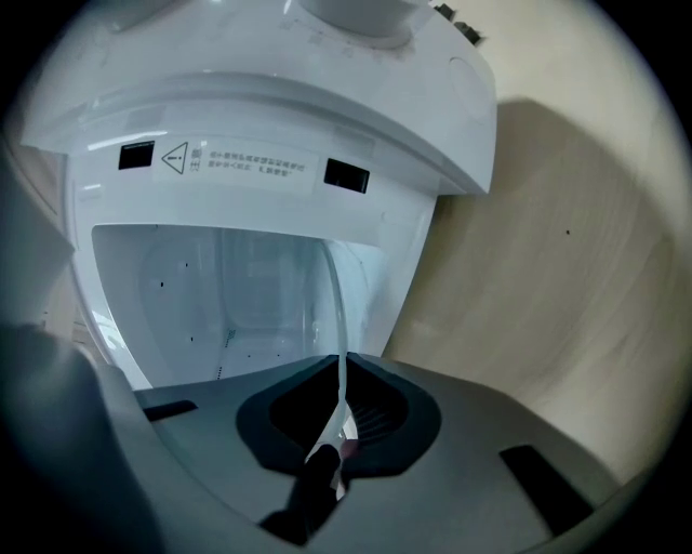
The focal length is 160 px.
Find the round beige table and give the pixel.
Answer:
(563, 271)

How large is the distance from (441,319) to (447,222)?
7.9 centimetres

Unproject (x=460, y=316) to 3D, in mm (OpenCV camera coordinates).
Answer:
(86, 30, 102)

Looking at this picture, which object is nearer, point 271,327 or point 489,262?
point 489,262

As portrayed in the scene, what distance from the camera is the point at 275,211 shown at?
7.9 centimetres

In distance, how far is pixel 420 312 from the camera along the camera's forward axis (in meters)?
0.137

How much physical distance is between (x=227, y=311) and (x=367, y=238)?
328mm

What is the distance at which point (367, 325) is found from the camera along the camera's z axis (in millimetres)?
132

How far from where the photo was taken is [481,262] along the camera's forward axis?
0.091 m

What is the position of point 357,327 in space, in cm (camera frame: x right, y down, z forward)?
(1.3, 4.6, 14.0)

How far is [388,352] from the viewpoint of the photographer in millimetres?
168

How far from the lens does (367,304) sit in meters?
0.133

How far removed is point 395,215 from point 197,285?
300 mm

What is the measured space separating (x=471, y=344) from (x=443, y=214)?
10.2cm

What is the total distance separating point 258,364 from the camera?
30.2 centimetres

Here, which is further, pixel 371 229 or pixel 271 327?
pixel 271 327

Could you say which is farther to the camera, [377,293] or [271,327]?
[271,327]

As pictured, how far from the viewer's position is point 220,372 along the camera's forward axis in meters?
0.224
